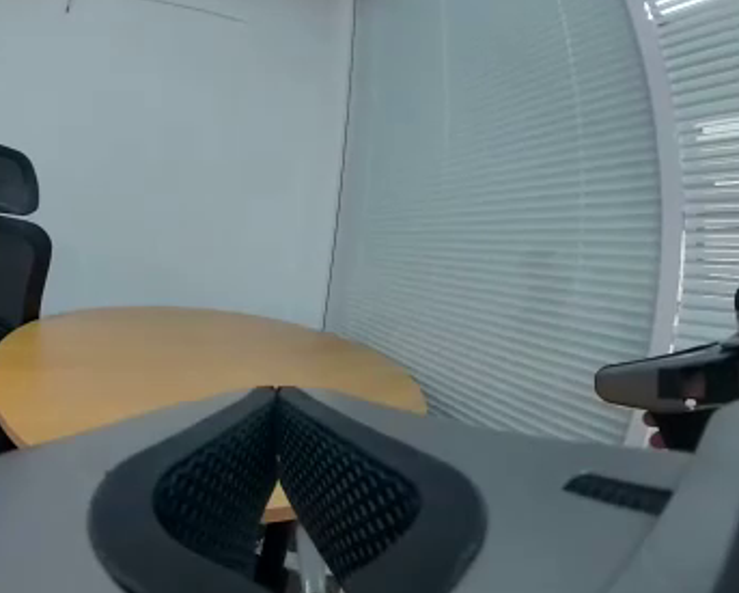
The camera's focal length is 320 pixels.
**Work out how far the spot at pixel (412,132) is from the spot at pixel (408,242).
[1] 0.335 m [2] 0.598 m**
1

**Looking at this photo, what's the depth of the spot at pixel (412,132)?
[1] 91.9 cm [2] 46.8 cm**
1

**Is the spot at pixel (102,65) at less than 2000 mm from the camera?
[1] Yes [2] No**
1

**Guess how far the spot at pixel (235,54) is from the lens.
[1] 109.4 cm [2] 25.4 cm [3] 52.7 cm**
1

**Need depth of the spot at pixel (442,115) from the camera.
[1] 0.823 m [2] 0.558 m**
1

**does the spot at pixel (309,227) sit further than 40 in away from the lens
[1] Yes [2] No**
1

